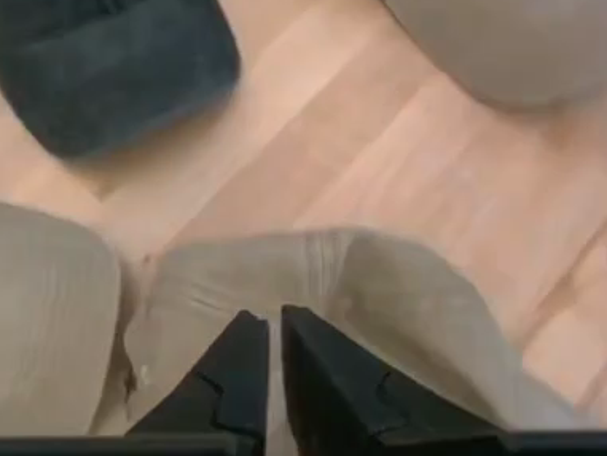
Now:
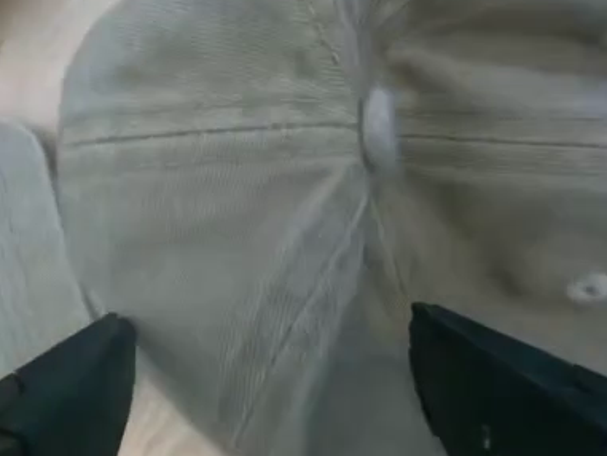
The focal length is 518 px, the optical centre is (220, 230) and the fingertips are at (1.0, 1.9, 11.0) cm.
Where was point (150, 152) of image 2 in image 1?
[215, 315]
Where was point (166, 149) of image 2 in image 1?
[223, 317]
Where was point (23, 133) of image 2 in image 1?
[111, 250]
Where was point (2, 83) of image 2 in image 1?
[106, 210]
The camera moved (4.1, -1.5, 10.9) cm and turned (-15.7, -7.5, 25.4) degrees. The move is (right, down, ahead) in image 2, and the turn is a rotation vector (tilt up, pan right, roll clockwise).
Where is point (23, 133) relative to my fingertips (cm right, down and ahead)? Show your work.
In image 1: (111, 250)
Lens distortion: small
With the camera's turn undone = (111, 250) rotated by (15.7, 7.5, -25.4) degrees = (165, 142)
Parallax in x = 165 - 23 = 142 px
Pixels from centre = 165 - 220 = -55 px
Depth = (focal length * move right - pixels from centre * move ahead) / parallax = (518 * 4.1 - (-55) * 10.9) / 142 = (2123.8 - (-599.5)) / 142 = 2723.3 / 142 = 19.2 cm
Right of the camera = (x - centre x) * depth / focal length = (23 - 220) * 19.2 / 518 = -7.3 cm
Down from the camera = (y - centre y) * depth / focal length = (133 - 230) * 19.2 / 518 = -3.6 cm
From the fingertips = (right, down, depth) - fingertips = (-7.3, -3.6, 19.2) - (1.0, 1.9, 11.0) = (-8.3, -5.5, 8.2) cm
Between the fingers? no
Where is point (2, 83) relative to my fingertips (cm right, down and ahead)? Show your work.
In image 1: (106, 210)
Lens distortion: small
With the camera's turn undone = (106, 210) rotated by (15.7, 7.5, -25.4) degrees = (142, 107)
Parallax in x = 142 - 2 = 140 px
Pixels from centre = 142 - 220 = -78 px
Depth = (focal length * move right - pixels from centre * move ahead) / parallax = (518 * 4.1 - (-78) * 10.9) / 140 = (2123.8 - (-850.2)) / 140 = 2974 / 140 = 21.2 cm
Right of the camera = (x - centre x) * depth / focal length = (2 - 220) * 21.2 / 518 = -8.9 cm
Down from the camera = (y - centre y) * depth / focal length = (83 - 230) * 21.2 / 518 = -6.0 cm
From the fingertips = (right, down, depth) - fingertips = (-8.9, -6.0, 21.2) - (1.0, 1.9, 11.0) = (-9.9, -7.9, 10.2) cm
Between the fingers? no
